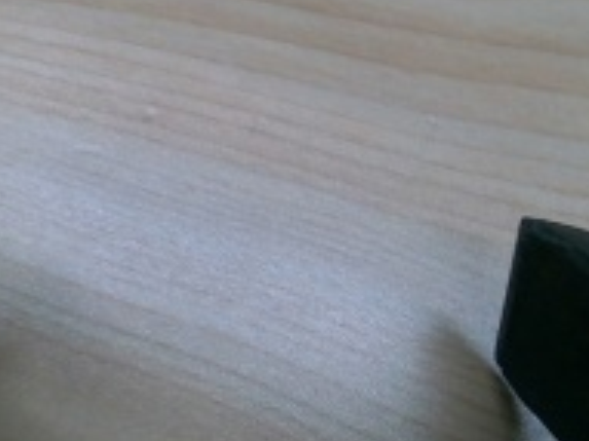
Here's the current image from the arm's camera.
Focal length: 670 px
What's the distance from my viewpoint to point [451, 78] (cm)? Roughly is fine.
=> Approximately 14 centimeters.
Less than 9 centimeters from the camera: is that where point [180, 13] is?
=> no
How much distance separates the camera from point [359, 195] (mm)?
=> 124 millimeters, roughly.
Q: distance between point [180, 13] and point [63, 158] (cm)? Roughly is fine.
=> About 4 centimeters.
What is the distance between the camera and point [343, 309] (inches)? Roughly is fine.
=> Close to 4 inches.
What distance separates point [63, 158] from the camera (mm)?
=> Point [63, 158] sits about 118 millimeters away.
